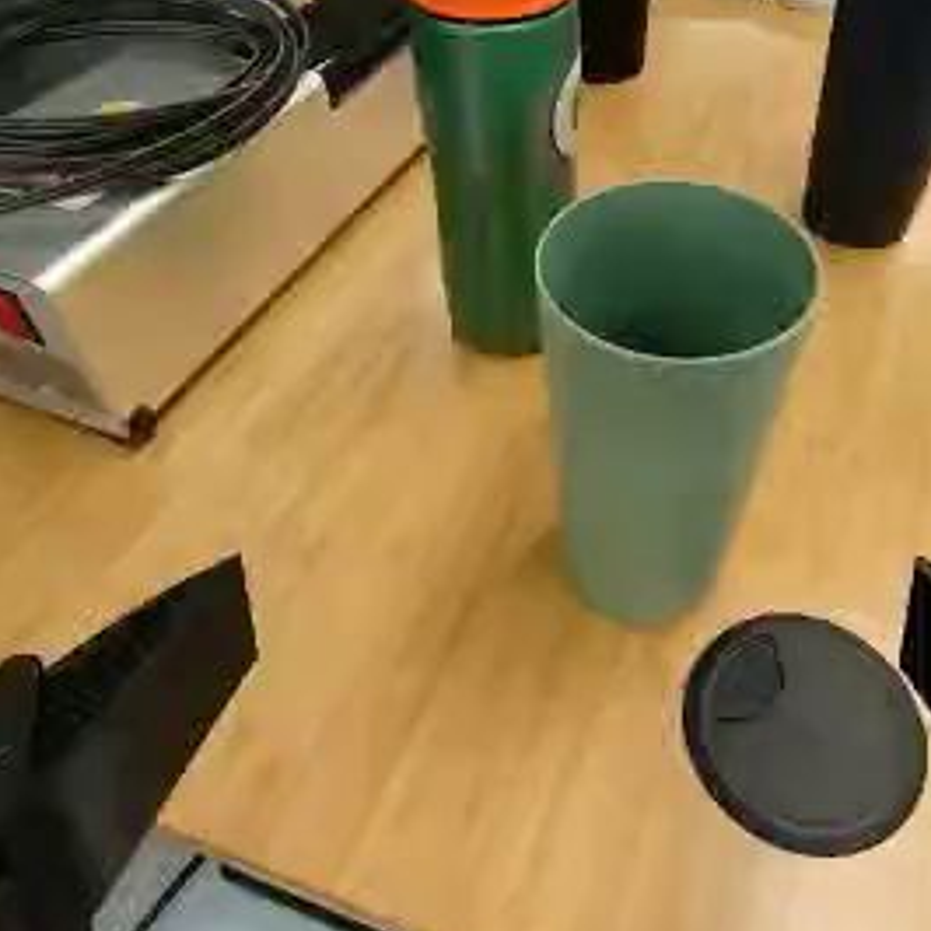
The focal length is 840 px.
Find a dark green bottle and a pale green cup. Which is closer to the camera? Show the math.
Dark green bottle: at (502, 187), depth ≈ 37.9 cm
Pale green cup: at (663, 432), depth ≈ 24.8 cm
Comparison: 24.8 < 37.9
Closer: pale green cup
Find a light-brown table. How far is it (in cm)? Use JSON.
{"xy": [428, 722], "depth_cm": 32.2}
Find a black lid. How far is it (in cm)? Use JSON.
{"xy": [799, 736], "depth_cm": 31.7}
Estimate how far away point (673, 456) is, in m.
0.26
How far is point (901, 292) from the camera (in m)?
0.50
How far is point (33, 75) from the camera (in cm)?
46.9
